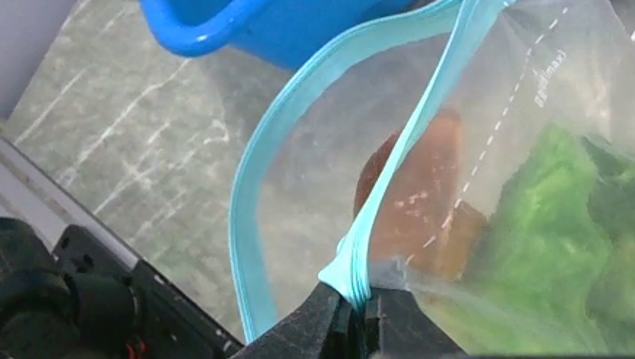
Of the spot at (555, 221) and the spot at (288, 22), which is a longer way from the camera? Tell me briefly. I think the spot at (288, 22).
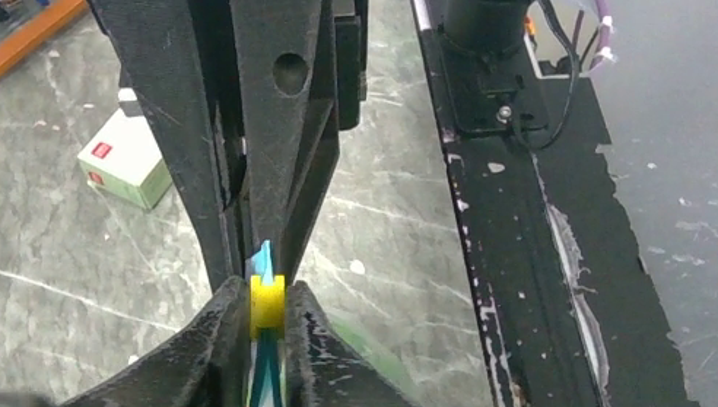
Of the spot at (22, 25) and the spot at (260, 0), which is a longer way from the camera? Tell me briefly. I think the spot at (22, 25).
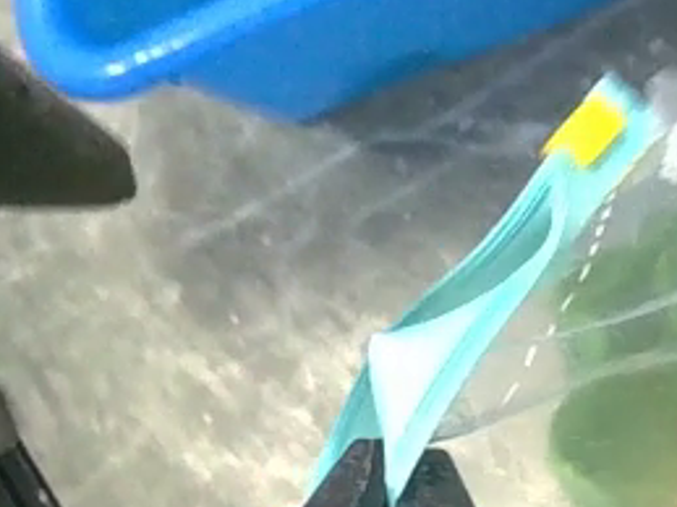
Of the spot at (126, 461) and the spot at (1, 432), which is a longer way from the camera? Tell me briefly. I think the spot at (126, 461).
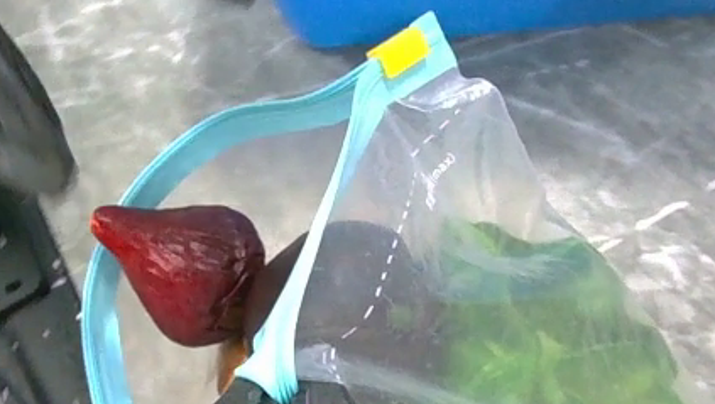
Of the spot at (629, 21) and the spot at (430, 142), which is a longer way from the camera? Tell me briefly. I think the spot at (629, 21).
